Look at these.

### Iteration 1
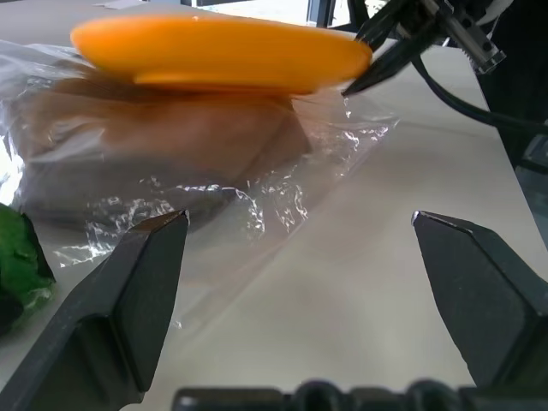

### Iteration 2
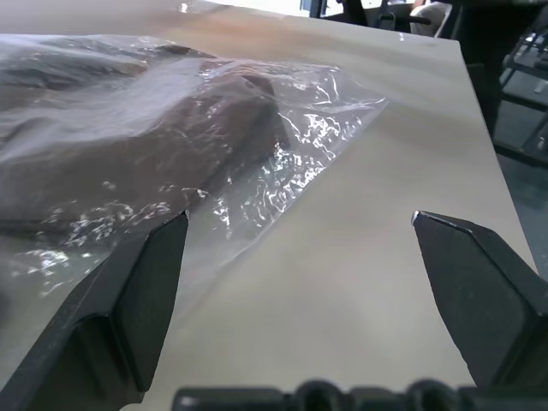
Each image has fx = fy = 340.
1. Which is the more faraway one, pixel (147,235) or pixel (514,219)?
pixel (514,219)
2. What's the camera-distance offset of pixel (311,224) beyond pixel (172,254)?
approx. 66 mm
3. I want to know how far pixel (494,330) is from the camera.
approx. 68 mm
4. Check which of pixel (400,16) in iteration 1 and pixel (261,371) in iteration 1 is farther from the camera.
pixel (400,16) in iteration 1
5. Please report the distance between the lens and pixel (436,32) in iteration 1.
approx. 201 mm
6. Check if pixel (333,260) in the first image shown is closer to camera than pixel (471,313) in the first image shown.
no
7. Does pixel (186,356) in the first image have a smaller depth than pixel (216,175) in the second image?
yes
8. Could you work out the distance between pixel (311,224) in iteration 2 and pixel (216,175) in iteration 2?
approx. 50 mm
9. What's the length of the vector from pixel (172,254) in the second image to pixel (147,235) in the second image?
approx. 13 mm
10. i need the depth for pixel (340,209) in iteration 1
approx. 164 mm
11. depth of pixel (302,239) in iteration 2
approx. 147 mm
